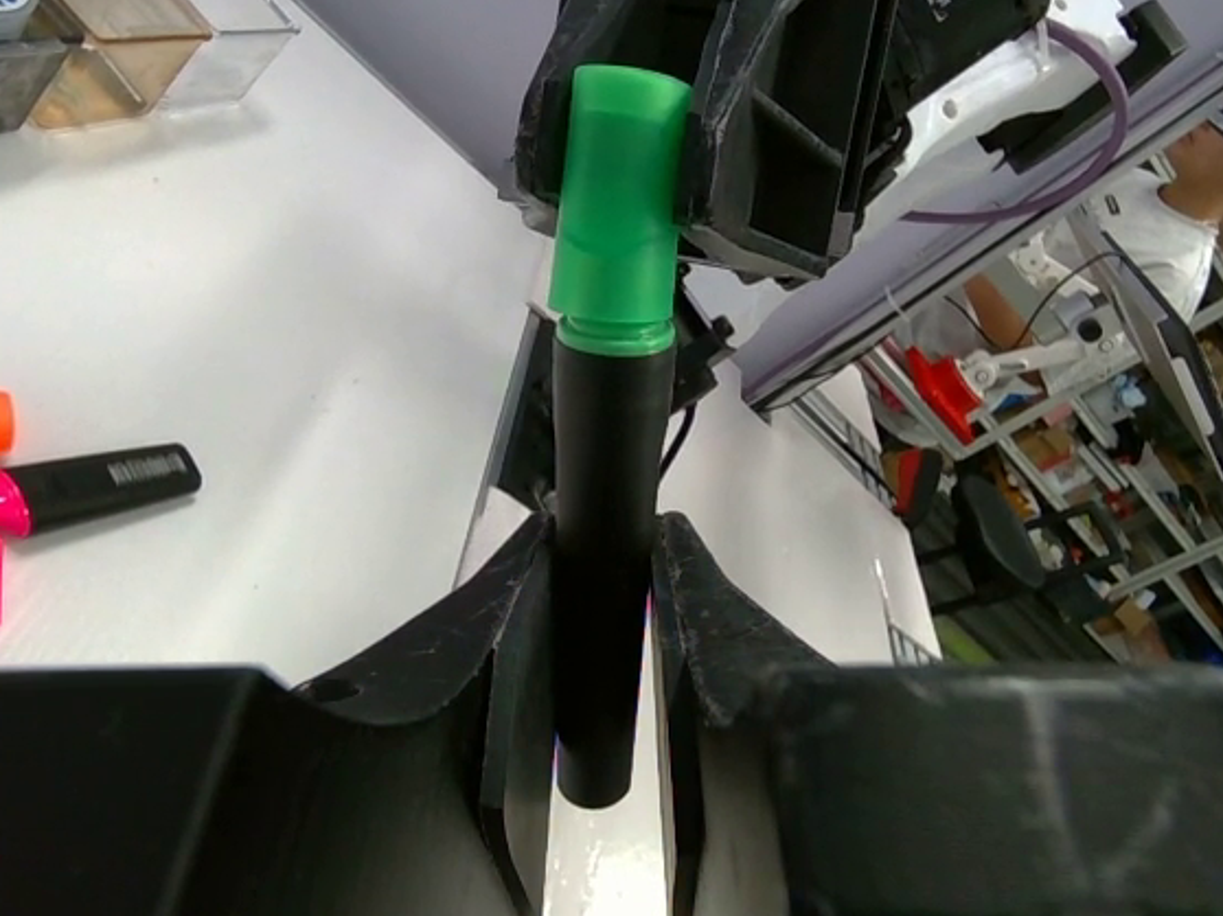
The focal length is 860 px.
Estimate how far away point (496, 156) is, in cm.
79.1
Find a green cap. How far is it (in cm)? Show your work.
Position in the image: (616, 235)
Opposite edges: (610, 353), (628, 69)
Size in pixels = sqrt((628 - 610)**2 + (353 - 69)**2) = 285 px
Physical size ~ 3.7 cm
Distance from the camera = focal length * physical size / size in pixels = 860 * 3.7 / 285 = 11.2 cm
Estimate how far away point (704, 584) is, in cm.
10.5
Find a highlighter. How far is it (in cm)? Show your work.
Position in the image: (31, 498)
Opposite edges: (61, 461), (70, 524)
Size in pixels = sqrt((70 - 61)**2 + (524 - 461)**2) = 64 px
Physical size ~ 2.5 cm
Distance from the camera = focal length * physical size / size in pixels = 860 * 2.5 / 64 = 33.6 cm
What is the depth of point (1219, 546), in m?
4.34
